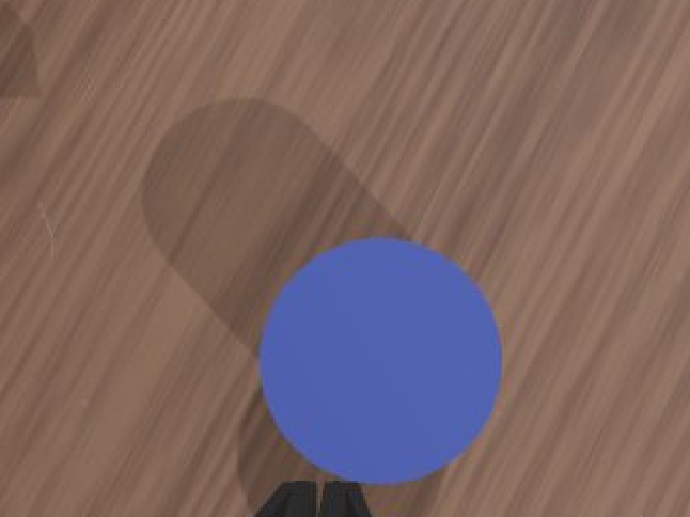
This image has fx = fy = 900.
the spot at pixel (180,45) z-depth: 223 mm
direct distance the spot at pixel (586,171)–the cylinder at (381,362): 78 mm
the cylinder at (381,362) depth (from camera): 171 mm
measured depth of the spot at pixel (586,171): 214 mm
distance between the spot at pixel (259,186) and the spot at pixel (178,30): 45 mm
